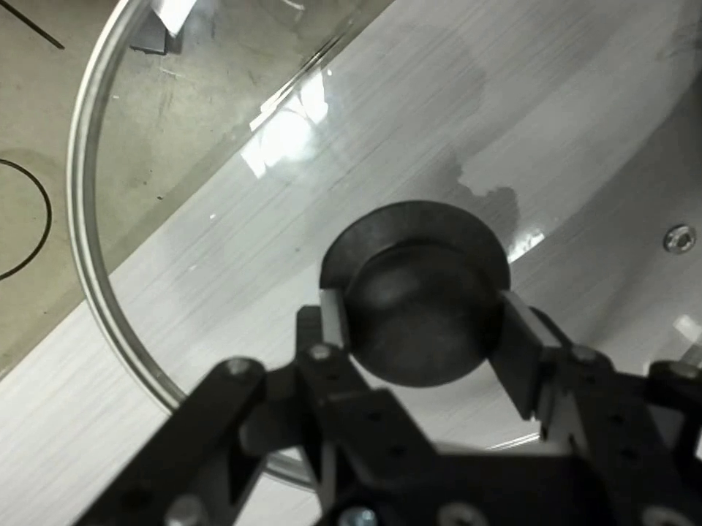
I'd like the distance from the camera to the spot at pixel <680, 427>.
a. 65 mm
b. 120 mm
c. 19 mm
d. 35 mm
b
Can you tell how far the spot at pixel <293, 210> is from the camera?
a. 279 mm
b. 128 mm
a
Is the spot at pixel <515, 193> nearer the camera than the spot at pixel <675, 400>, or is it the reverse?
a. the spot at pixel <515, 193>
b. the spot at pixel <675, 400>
b
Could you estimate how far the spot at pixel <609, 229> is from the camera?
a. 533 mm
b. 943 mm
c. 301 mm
c
